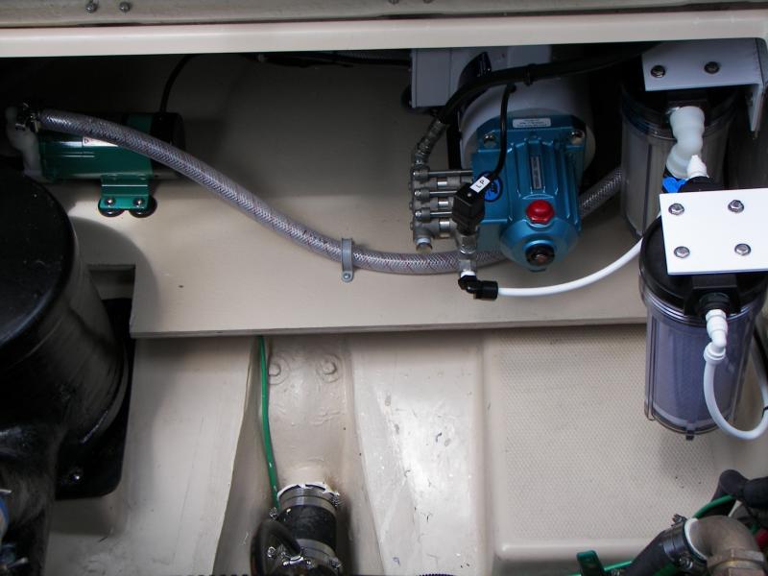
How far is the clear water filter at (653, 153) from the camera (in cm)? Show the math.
Opposite edges: (637, 82), (637, 235)
True size: about 17.5 cm
Size in the image = 235 - 82 = 153 px
Focal length: about 1570 px
Depth = focal length * true size / size in the image = 1570 * 17.5 / 153 = 179.6 cm
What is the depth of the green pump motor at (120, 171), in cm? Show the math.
Opposite edges: (39, 147), (185, 147)
True size: about 19.4 cm
Size in the image = 185 - 39 = 146 px
Depth = focal length * true size / size in the image = 1570 * 19.4 / 146 = 208.6 cm
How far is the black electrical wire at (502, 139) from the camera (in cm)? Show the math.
Opposite edges: (510, 84), (495, 180)
True size: about 11.5 cm
Size in the image = sqrt((510 - 495)^2 + (180 - 84)^2) = 97 px
Depth = focal length * true size / size in the image = 1570 * 11.5 / 97 = 186.1 cm
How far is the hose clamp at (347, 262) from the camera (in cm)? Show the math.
Opposite edges: (346, 238), (347, 282)
True size: about 5.6 cm
Size in the image = sqrt((347 - 346)^2 + (282 - 238)^2) = 44 px
Depth = focal length * true size / size in the image = 1570 * 5.6 / 44 = 199.8 cm
